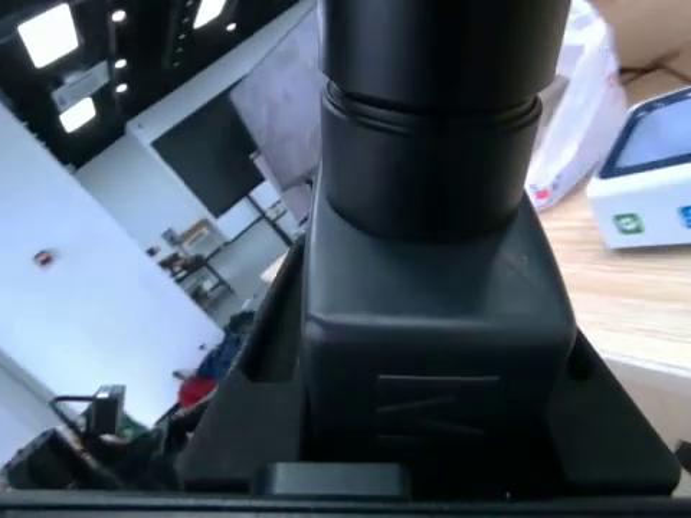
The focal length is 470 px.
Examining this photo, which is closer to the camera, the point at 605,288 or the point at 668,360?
the point at 668,360

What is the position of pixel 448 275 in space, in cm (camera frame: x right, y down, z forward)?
(1.5, 0.2, 6.9)

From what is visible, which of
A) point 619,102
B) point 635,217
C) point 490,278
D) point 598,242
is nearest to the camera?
point 490,278

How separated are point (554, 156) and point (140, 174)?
5045 millimetres

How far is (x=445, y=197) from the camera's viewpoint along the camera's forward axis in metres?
0.068

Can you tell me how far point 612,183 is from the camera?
0.334m

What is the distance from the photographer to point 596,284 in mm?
358

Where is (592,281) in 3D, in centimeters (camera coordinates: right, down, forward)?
(19.6, 1.8, 36.3)

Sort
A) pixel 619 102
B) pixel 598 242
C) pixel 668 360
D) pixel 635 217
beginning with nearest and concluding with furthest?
pixel 668 360 < pixel 635 217 < pixel 598 242 < pixel 619 102

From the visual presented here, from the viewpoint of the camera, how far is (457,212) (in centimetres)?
7.0

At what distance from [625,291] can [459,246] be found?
320 mm

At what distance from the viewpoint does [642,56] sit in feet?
2.110

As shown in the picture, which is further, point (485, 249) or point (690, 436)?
point (690, 436)

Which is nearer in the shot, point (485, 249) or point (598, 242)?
point (485, 249)

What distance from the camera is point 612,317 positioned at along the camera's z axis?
324 millimetres

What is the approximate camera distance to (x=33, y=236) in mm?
3343

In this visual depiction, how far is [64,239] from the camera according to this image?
11.080 ft

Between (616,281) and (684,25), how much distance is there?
465 mm

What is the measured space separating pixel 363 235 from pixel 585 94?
47.0 cm

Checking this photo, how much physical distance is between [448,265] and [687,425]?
306mm

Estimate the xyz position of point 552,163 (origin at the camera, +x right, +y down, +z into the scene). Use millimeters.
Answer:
(214, -99, 476)

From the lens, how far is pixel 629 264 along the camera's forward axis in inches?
13.71

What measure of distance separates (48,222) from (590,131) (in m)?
3.701
